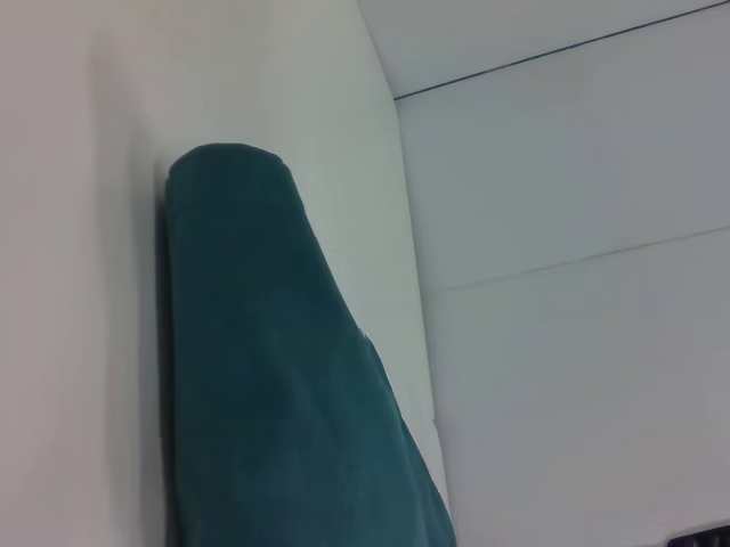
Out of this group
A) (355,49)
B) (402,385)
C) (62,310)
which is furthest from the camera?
(355,49)

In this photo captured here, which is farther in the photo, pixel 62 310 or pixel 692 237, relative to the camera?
pixel 692 237

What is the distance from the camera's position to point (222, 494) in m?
0.249

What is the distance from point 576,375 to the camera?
86.9 cm

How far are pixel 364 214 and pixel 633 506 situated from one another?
0.444 metres

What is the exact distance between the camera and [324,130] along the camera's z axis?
0.654 meters

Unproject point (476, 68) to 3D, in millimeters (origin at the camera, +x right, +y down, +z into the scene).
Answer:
(190, -336, 1119)

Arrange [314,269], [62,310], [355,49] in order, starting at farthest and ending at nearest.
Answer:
[355,49], [314,269], [62,310]

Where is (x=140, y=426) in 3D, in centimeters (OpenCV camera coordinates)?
(-8.2, 5.6, 26.5)

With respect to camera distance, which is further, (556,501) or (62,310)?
(556,501)

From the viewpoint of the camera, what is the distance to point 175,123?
1.148 feet

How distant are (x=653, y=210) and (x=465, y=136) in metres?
0.305

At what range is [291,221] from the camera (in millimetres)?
290

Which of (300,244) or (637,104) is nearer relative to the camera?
(300,244)

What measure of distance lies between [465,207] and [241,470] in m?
0.828

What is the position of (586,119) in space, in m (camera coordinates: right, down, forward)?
(0.335, -0.233, 1.021)

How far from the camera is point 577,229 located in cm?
95.1

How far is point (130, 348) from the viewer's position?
0.884 feet

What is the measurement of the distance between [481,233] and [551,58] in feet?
1.028

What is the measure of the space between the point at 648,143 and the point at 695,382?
0.346m

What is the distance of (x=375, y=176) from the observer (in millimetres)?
862

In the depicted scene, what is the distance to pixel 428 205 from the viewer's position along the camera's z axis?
1.062 metres

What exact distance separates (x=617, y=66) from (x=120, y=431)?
0.993 m
